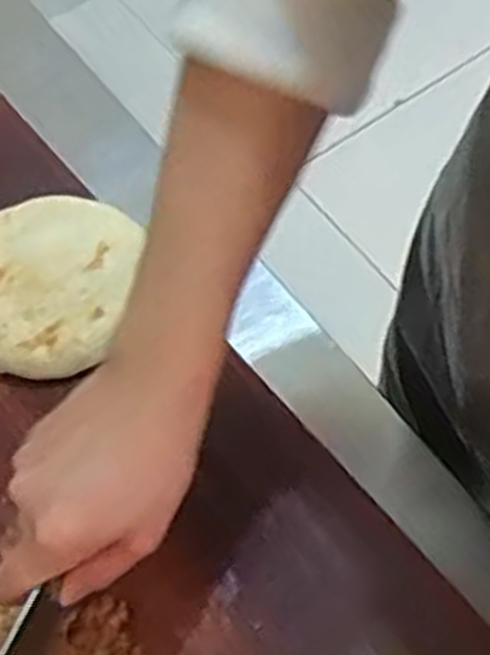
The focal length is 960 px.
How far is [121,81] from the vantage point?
1.82 meters

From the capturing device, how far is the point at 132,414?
416 mm

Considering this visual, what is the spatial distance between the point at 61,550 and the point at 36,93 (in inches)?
16.40

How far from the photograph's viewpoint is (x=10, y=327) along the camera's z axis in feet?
1.89

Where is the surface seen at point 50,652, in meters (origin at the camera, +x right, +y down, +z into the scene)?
(-0.097, 0.163, 0.480)

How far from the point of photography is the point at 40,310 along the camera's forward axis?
57.9 cm

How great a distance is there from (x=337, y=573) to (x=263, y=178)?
21.8 centimetres

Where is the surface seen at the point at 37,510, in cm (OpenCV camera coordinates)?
(-8.8, 7.9, 41.3)

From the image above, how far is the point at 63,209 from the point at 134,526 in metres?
0.26

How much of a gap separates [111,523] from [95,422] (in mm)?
44

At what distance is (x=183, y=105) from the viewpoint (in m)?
0.41

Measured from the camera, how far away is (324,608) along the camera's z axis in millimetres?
497

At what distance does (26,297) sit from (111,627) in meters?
0.20

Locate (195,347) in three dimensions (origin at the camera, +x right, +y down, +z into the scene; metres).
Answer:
(-0.022, 0.009, 0.425)

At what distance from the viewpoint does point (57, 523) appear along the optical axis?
0.41 meters

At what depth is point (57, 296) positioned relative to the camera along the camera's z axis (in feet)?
1.91

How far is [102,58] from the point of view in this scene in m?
1.81
